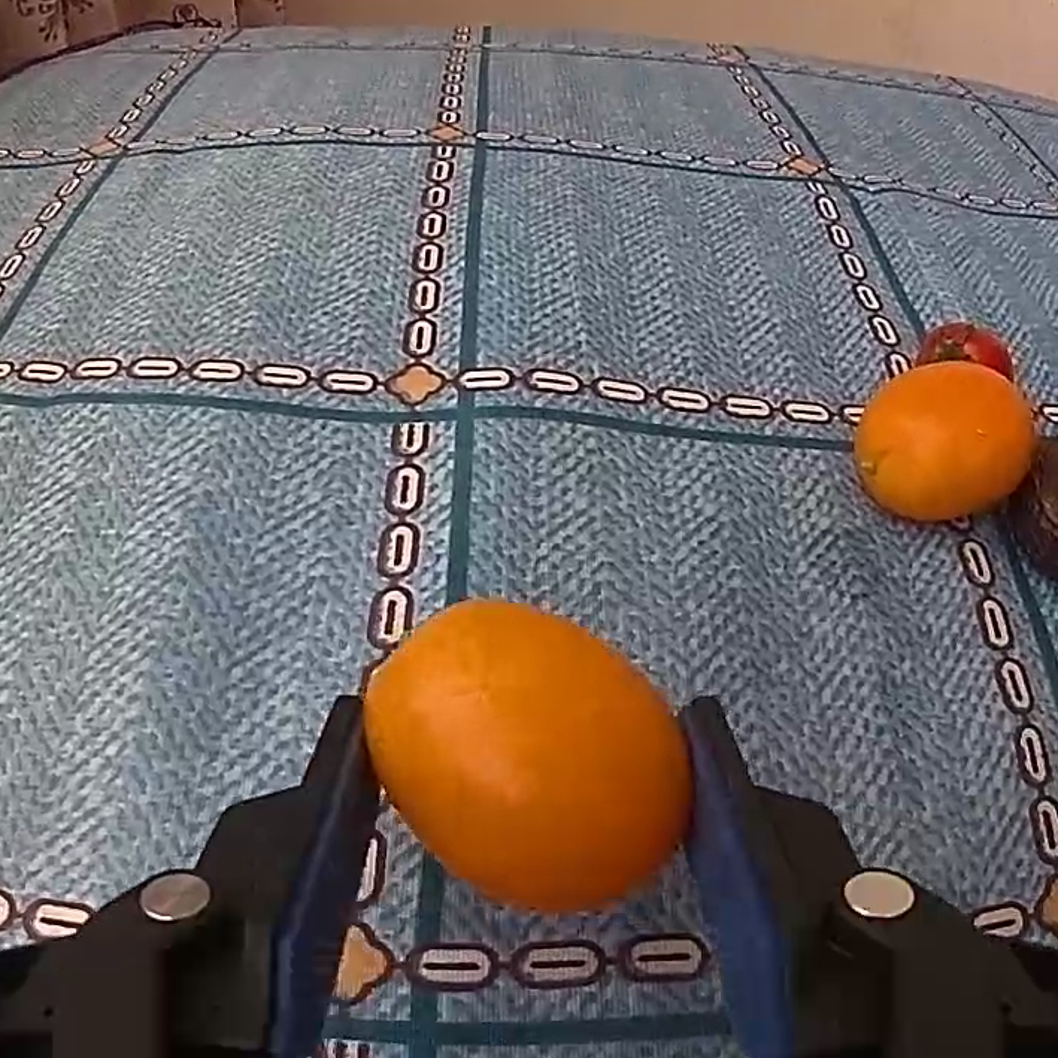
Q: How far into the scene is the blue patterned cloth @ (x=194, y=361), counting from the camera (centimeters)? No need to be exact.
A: 21 cm
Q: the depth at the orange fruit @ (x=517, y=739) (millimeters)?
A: 102 mm
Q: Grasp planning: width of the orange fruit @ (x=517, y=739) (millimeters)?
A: 42 mm
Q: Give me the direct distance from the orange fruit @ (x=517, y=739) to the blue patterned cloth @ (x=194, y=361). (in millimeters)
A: 148 mm
